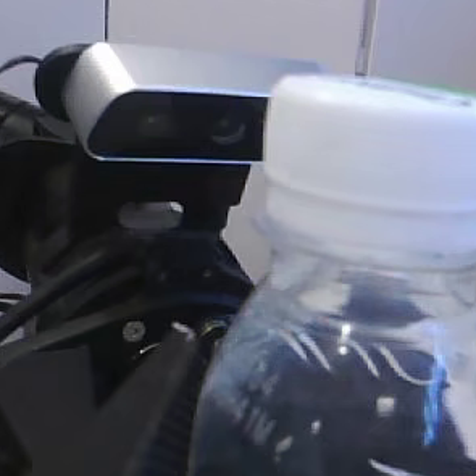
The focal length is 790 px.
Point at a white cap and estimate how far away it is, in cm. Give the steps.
Pixel: (391, 165)
Edges: (380, 247), (396, 83)
Apparent size = √((396 − 380)² + (247 − 83)²) = 165 px
Real size ≈ 2.0 cm
Distance = focal length × real size / apparent size = 790 × 2.0 / 165 = 9.6 cm
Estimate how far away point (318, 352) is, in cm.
9.4
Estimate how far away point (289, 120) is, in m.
0.097
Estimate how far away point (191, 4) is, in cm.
115.9
